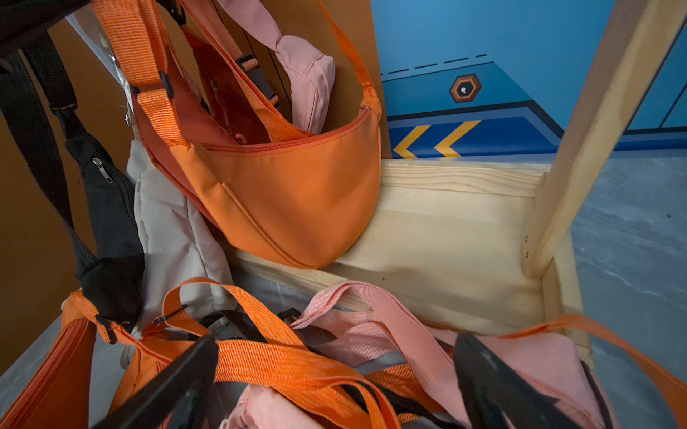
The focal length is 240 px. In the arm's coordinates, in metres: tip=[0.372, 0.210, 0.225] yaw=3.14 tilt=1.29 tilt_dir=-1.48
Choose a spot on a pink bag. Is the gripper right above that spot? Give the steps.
Pink bag: at (308, 66)
Going straight down, the gripper lands at: (386, 412)
Offset right in the picture ≈ -0.040 m
Offset up in the picture ≈ 0.347 m
Picture right, in the arm's axes = (cos(yaw), sin(yaw)) = (cos(3.14), sin(3.14)) = (-1.000, 0.002)
Picture up, in the arm's axes = (-sin(yaw), cos(yaw)) = (-0.002, -1.000)
Move = offset right × picture right + offset up × picture up = -0.040 × (-1.000, 0.002) + 0.347 × (-0.002, -1.000) = (0.039, -0.347) m
Target = tip + move = (0.372, 0.210) + (0.039, -0.347) = (0.411, -0.137) m
Distance to move = √(0.039² + (-0.347)²) = 0.349 m
Lined up (within 0.02 m)? 0.349 ≥ 0.02, so no
